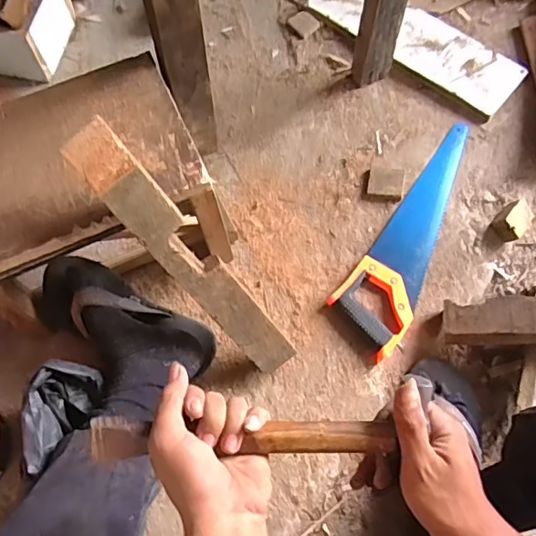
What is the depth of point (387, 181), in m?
0.839
